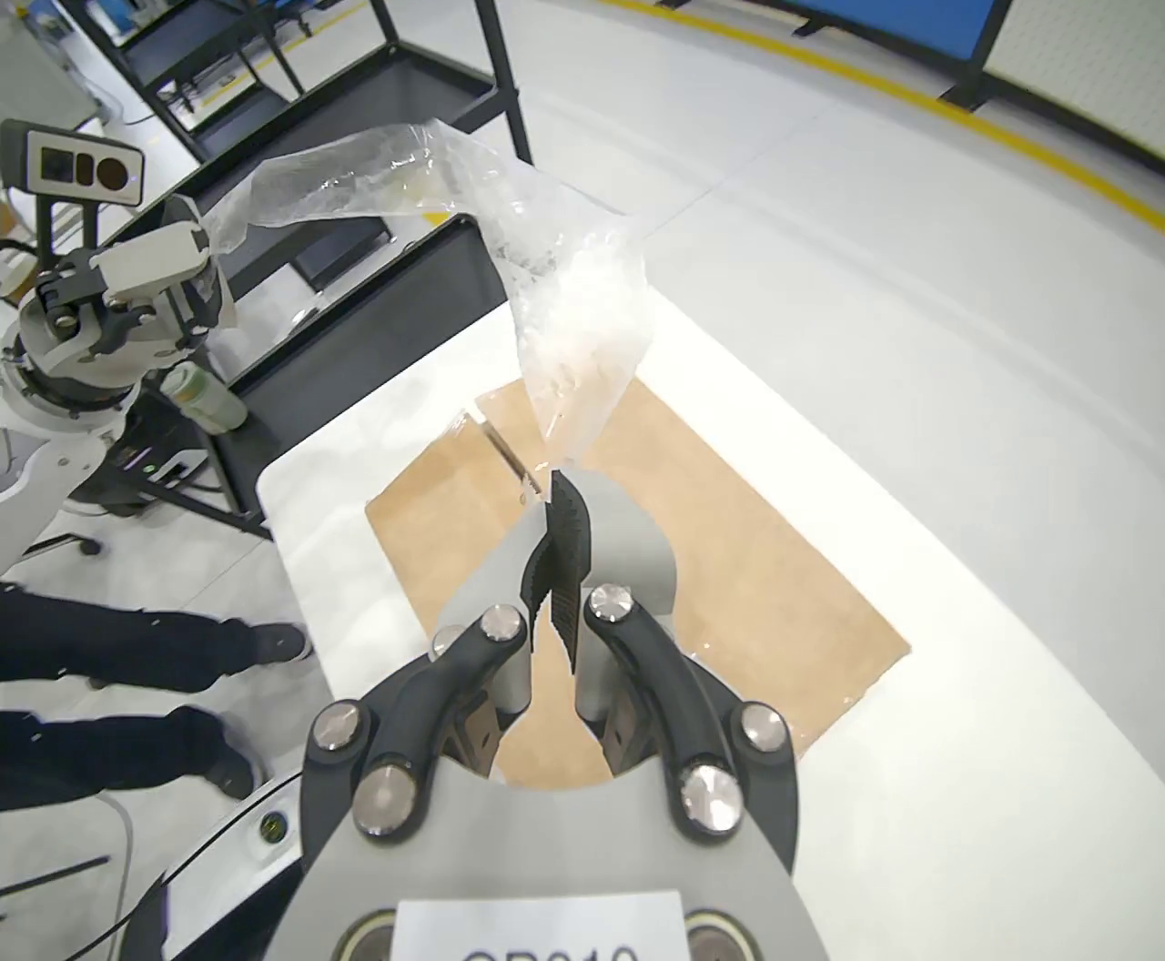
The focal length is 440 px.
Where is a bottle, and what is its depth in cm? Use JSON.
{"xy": [200, 395], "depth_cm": 81.3}
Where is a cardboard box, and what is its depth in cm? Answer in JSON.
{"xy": [766, 612], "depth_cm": 25.6}
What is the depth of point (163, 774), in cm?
83.0
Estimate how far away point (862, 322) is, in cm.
114.7
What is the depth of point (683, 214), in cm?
139.9
